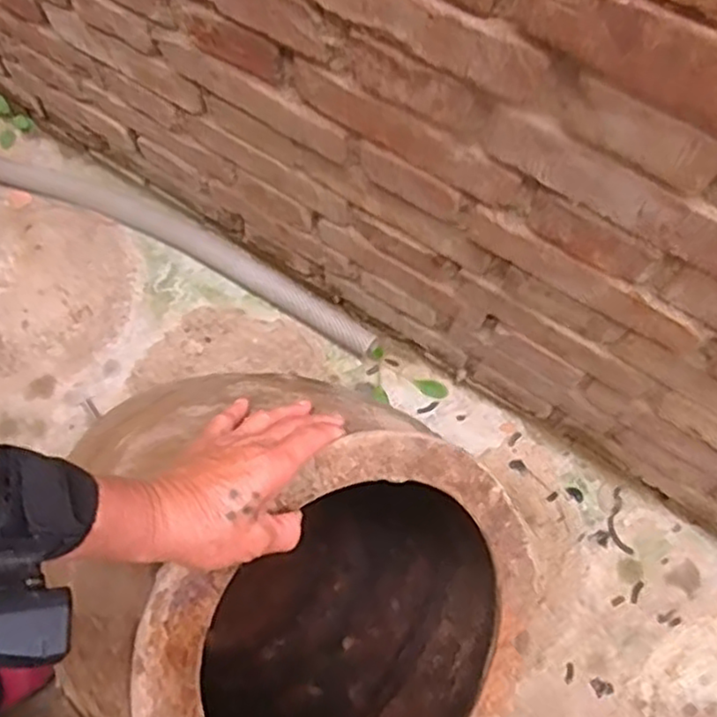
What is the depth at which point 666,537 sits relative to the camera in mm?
907

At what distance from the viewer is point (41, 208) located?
1.102 meters

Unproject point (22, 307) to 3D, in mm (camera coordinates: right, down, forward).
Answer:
(-516, -79, 1081)

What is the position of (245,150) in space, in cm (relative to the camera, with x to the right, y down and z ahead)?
(-13.1, -24.2, 82.0)

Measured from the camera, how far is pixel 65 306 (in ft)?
3.540

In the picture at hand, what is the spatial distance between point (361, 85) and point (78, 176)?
676 millimetres

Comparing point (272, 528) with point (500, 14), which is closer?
point (272, 528)

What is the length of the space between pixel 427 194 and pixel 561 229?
0.451ft

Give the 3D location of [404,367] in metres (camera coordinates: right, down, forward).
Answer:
(0.065, 0.012, 0.998)

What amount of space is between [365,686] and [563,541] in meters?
0.355

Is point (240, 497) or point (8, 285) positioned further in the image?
point (8, 285)

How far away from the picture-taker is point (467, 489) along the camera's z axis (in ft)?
1.622

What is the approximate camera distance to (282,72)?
25.75 inches

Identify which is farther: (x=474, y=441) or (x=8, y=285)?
(x=8, y=285)

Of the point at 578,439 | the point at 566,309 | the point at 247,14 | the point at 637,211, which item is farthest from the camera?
the point at 578,439

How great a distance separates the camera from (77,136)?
1.088 metres

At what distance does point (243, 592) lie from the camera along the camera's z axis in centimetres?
88.2

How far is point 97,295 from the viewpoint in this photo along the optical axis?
3.535 feet

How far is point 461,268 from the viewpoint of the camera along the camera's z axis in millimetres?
754

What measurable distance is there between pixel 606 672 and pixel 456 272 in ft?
1.732

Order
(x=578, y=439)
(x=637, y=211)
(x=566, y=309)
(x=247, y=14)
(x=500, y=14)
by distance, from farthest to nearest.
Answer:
(x=578, y=439) > (x=566, y=309) > (x=247, y=14) > (x=637, y=211) > (x=500, y=14)

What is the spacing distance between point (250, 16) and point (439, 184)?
0.220 meters

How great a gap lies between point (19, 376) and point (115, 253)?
9.07 inches
